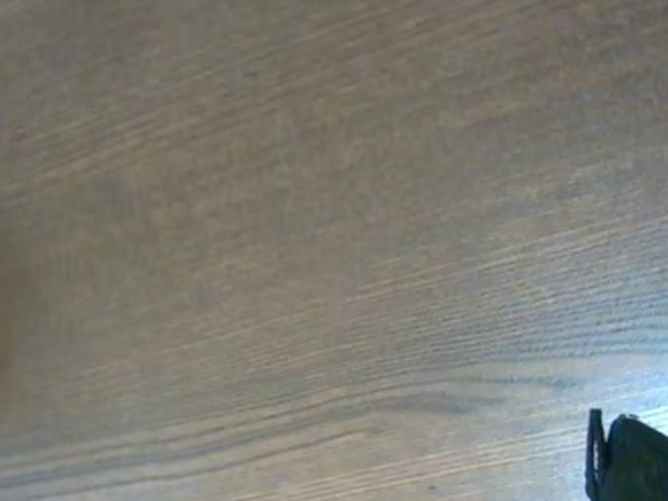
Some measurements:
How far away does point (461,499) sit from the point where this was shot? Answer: It's roughly 33.8 centimeters from the lens.
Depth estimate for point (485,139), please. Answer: Its depth is about 32.0 centimeters.
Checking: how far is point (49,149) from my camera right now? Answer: Approximately 34.9 centimeters.
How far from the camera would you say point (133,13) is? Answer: The depth is 33.6 centimeters.
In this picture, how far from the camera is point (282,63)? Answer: About 32.8 centimeters.
